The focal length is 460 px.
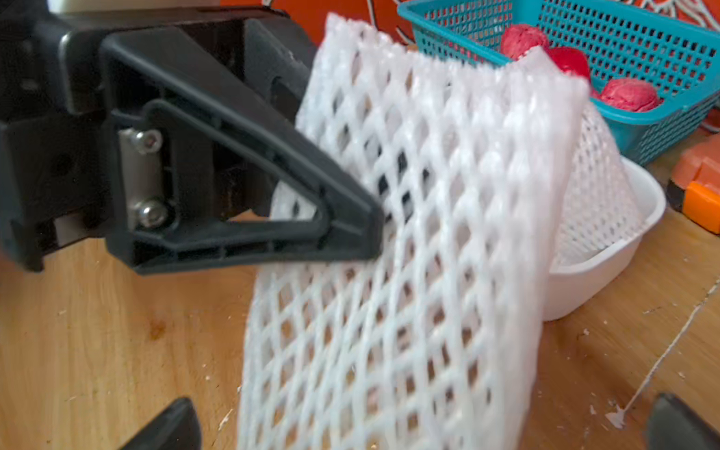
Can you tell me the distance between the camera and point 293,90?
14.1cm

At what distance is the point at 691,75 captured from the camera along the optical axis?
483 millimetres

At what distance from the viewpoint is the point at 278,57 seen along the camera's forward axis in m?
0.139

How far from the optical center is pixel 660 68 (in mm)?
510

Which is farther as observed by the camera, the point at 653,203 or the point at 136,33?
the point at 653,203

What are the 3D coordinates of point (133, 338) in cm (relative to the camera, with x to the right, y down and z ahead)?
(-15.2, 6.9, 35.6)

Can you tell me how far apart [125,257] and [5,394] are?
239 millimetres

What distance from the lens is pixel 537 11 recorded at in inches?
25.35

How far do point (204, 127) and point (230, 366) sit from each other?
0.232m

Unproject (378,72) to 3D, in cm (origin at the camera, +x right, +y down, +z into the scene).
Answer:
(0.6, -4.0, 12.6)

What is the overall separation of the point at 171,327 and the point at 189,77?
26.7 centimetres

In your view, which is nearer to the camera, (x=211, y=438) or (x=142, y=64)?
(x=142, y=64)

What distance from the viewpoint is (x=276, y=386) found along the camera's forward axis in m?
0.151

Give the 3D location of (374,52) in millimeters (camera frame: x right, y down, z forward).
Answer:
(4, -46, 127)

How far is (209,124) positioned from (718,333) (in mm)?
366

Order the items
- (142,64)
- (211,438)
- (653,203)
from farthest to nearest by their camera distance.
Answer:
(653,203)
(211,438)
(142,64)

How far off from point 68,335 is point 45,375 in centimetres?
2.8

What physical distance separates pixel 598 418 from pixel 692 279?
0.510 ft

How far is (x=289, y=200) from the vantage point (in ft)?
0.442

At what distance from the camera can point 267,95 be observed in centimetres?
14.7

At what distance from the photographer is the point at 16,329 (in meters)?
0.370

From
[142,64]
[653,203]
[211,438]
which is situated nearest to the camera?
[142,64]
